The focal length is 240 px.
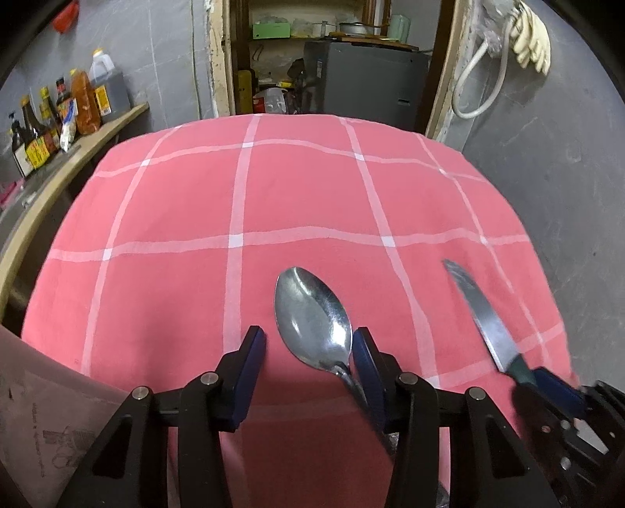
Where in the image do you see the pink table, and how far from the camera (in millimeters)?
[176,219], 154 millimeters

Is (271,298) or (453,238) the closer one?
(271,298)

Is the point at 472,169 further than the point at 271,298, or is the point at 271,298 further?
the point at 472,169

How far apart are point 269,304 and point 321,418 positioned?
0.067 metres

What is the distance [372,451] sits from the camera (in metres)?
0.091

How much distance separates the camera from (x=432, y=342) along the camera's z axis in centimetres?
12.3

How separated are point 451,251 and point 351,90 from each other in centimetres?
100.8

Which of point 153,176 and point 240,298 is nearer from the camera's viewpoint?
point 240,298

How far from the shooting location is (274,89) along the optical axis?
124.9 cm

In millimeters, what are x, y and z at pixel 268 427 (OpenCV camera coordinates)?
(-19, 73, 96)

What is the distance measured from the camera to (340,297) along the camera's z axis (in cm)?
13.6

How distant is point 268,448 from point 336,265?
11.1 centimetres

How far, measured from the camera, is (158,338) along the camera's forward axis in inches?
4.47

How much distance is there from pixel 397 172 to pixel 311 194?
10.0 centimetres

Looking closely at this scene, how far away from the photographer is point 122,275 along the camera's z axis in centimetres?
13.0

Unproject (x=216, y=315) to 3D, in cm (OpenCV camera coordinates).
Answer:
(-5.1, 2.4, 12.5)

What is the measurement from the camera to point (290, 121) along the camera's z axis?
0.237m

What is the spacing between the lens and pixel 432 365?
115 millimetres
